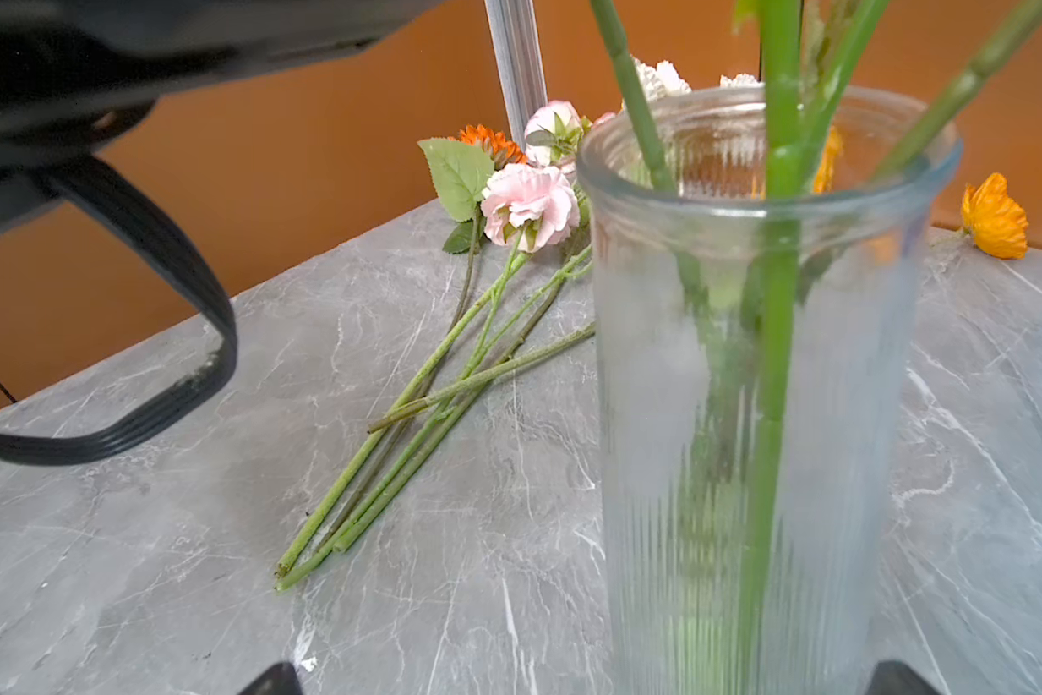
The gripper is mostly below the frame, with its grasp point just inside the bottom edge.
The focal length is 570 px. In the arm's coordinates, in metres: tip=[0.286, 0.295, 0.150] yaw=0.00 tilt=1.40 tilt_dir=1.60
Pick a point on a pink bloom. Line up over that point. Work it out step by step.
Pink bloom: at (528, 193)
Going straight down, the gripper lands: below the image
Offset right in the image ≈ -0.049 m
Offset up in the image ≈ 0.394 m
Image right, in the arm's axes = (cos(yaw), sin(yaw)) = (cos(0.00), sin(0.00)) = (1.000, 0.000)
Image up, in the arm's axes = (-sin(yaw), cos(yaw)) = (0.000, 1.000)
Move = offset right × image right + offset up × image up = -0.049 × (1.000, 0.000) + 0.394 × (0.000, 1.000) = (-0.049, 0.394) m
Target = tip + move = (0.286, 0.295) + (-0.049, 0.394) = (0.237, 0.689) m
Distance to move = √((-0.049)² + 0.394²) = 0.397 m
Already lined up (within 0.02 m)? 0.397 ≥ 0.02, so no
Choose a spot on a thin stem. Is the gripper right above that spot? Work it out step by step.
Thin stem: at (415, 407)
Going straight down, the gripper lands: below the image
Offset right in the image ≈ -0.121 m
Offset up in the image ≈ 0.227 m
Image right, in the arm's axes = (cos(yaw), sin(yaw)) = (cos(0.00), sin(0.00)) = (1.000, 0.000)
Image up, in the arm's axes = (-sin(yaw), cos(yaw)) = (0.000, 1.000)
Move = offset right × image right + offset up × image up = -0.121 × (1.000, 0.000) + 0.227 × (0.000, 1.000) = (-0.121, 0.227) m
Target = tip + move = (0.286, 0.295) + (-0.121, 0.227) = (0.165, 0.522) m
Distance to move = √((-0.121)² + 0.227²) = 0.257 m
Lined up (within 0.02 m)? 0.257 ≥ 0.02, so no
